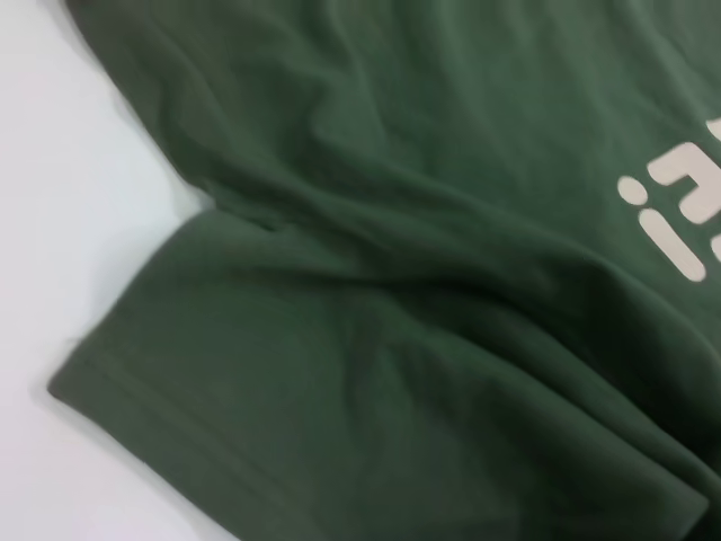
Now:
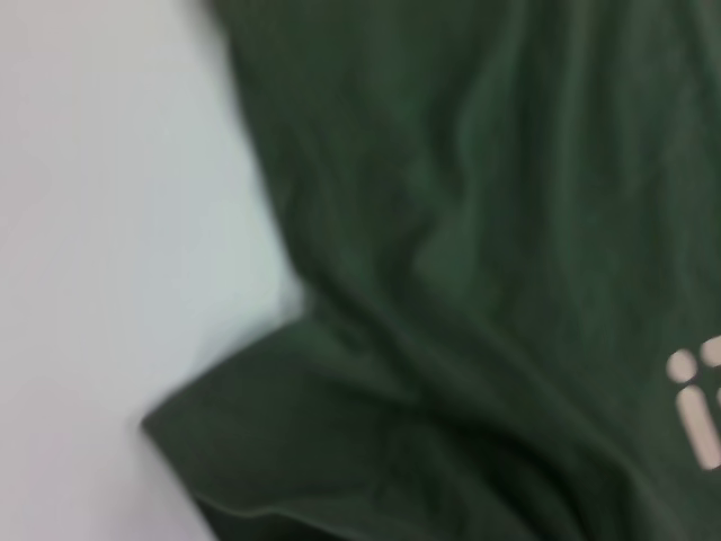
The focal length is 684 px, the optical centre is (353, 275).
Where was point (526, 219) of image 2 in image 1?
[427, 81]
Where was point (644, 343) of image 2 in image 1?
[586, 171]
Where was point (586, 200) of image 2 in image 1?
[484, 57]
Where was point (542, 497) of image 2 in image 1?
[526, 334]
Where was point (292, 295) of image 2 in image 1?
[189, 205]
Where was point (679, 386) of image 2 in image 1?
[637, 208]
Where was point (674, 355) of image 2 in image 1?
[619, 182]
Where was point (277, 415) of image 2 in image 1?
[200, 324]
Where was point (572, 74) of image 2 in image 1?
out of view
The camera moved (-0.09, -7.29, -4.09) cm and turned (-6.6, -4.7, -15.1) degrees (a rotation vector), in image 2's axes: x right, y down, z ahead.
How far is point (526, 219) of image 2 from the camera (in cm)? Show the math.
In image 1: (427, 81)
Lens distortion: small
With the camera's turn undone = (427, 81) rotated by (6.6, 4.7, 15.1) degrees = (550, 25)
Parallax in y = 25 - 219 = -194 px
Pixels from centre = 25 - 275 = -250 px
Depth = (focal length * move down - pixels from centre * move ahead) / parallax = (684 * (-7.29) - (-250) * (-4.09)) / (-194) = (-4986.36 - 1022.5) / (-194) = -6008.86 / (-194) = 31.0 cm
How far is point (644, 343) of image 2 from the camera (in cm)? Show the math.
In image 1: (586, 171)
Lens distortion: small
With the camera's turn undone = (586, 171) rotated by (6.6, 4.7, 15.1) degrees = (686, 161)
Parallax in y = 161 - 343 = -182 px
Pixels from centre = 161 - 275 = -114 px
Depth = (focal length * move down - pixels from centre * move ahead) / parallax = (684 * (-7.29) - (-114) * (-4.09)) / (-182) = (-4986.36 - 466.26) / (-182) = -5452.62 / (-182) = 30.0 cm
